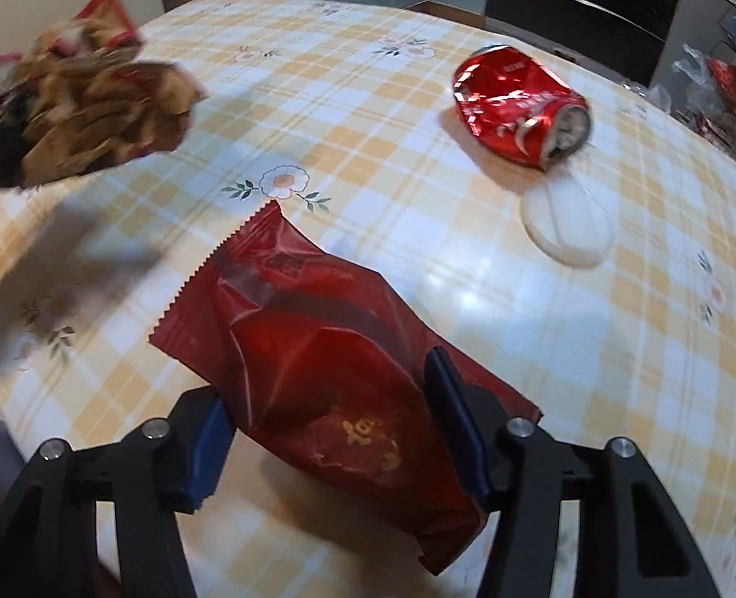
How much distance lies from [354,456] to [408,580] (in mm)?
76

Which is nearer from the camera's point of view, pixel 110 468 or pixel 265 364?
pixel 110 468

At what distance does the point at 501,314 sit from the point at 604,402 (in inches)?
2.89

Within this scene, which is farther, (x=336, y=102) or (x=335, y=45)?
(x=335, y=45)

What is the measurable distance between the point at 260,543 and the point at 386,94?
0.313 metres

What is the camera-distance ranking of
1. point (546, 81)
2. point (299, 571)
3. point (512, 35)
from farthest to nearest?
point (512, 35) → point (546, 81) → point (299, 571)

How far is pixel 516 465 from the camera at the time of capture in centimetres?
7.0

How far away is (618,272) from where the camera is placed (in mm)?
191

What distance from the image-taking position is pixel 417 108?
26.3 cm

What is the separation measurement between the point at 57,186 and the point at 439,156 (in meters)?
0.312

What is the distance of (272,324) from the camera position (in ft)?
0.341

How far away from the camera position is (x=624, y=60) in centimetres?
116.6

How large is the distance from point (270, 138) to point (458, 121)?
14.2cm

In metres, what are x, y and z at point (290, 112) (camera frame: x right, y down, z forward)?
(-0.058, -0.144, 0.258)

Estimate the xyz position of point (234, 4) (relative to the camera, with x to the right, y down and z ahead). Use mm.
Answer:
(-211, -479, 438)

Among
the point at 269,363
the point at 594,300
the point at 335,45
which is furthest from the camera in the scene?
the point at 335,45

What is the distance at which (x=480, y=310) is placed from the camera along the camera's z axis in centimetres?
17.8

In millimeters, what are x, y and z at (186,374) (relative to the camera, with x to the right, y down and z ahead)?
(-84, 37, 159)

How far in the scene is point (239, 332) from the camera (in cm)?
10.3

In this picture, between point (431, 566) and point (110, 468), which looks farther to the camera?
point (431, 566)

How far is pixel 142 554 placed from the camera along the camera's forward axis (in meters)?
0.041

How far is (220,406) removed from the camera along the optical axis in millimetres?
90

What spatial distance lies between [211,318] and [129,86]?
0.357 feet
